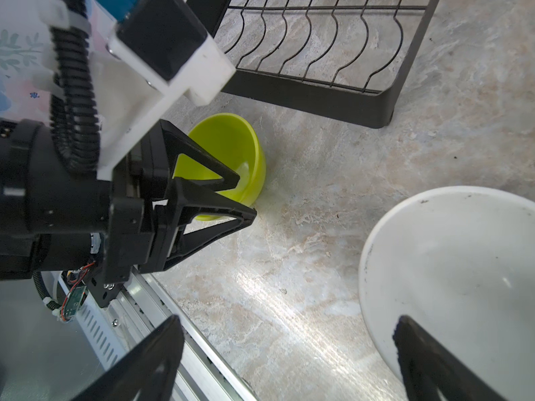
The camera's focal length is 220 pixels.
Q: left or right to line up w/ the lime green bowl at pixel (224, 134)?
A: That's left.
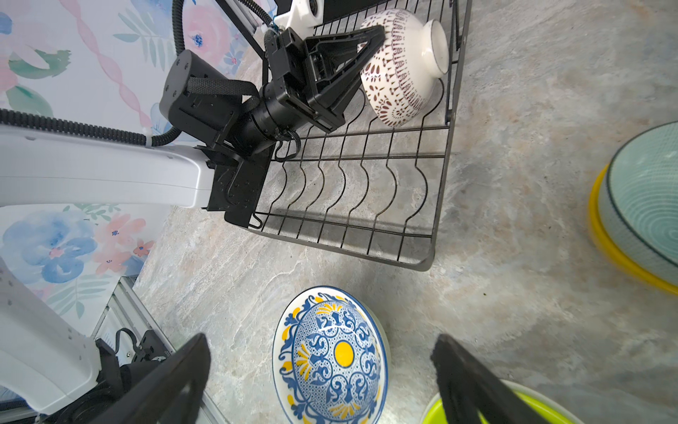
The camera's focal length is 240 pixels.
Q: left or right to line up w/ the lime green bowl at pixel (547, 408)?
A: That's right.
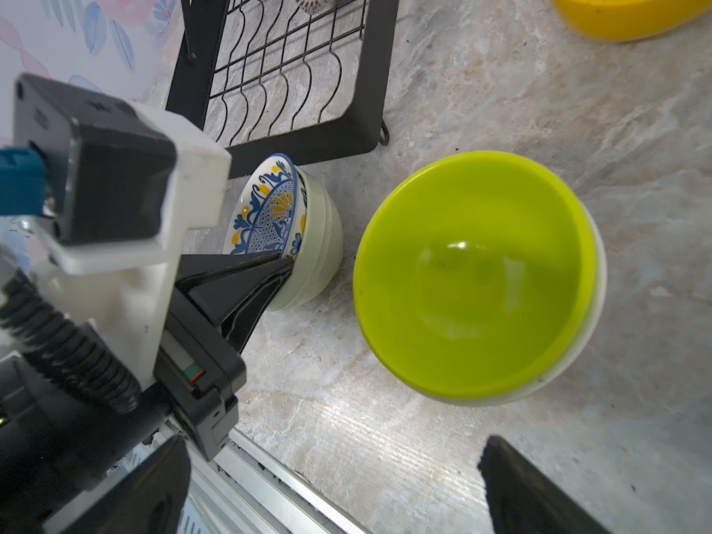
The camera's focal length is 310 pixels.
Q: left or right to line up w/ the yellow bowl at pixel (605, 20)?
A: That's right.
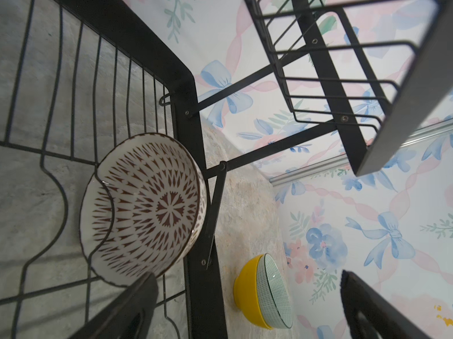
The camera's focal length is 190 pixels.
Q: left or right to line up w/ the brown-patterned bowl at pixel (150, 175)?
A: That's left.
